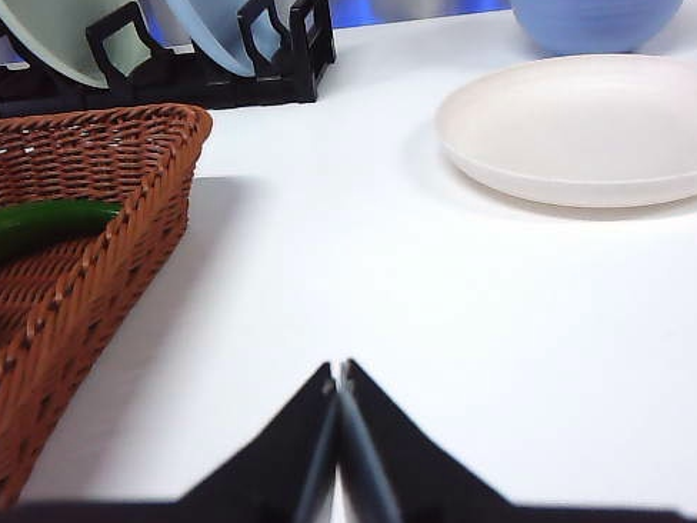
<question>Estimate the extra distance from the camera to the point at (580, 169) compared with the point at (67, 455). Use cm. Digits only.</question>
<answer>13.6</answer>
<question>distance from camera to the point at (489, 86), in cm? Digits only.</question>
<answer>49.0</answer>
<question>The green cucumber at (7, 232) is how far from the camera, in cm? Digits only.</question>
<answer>36.2</answer>
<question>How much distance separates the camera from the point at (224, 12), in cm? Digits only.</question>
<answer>61.1</answer>
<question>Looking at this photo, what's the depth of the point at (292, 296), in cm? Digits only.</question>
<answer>34.1</answer>
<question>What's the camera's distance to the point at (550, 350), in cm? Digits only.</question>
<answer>28.0</answer>
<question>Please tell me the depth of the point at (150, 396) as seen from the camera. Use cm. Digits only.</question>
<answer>29.1</answer>
